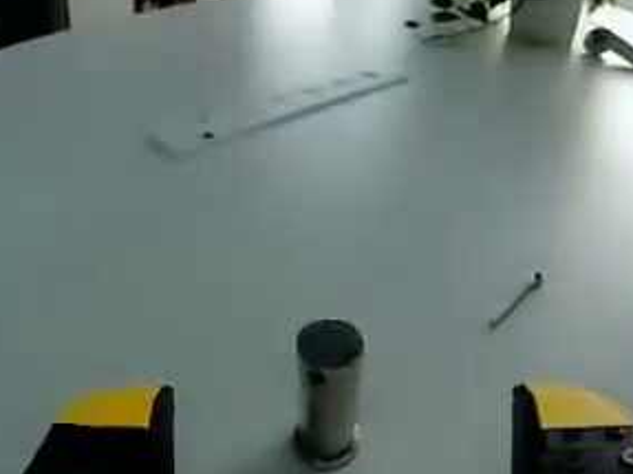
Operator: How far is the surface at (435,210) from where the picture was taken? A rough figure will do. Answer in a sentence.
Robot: The surface at (435,210) sits 0.30 metres from the camera.
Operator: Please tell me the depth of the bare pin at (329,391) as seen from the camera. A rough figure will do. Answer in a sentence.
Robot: The bare pin at (329,391) is at a depth of 0.13 metres.
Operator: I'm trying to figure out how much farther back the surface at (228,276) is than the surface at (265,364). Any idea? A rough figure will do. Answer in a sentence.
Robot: Taking the surface at (265,364) as the reference, the surface at (228,276) is farther away by 0.04 metres.
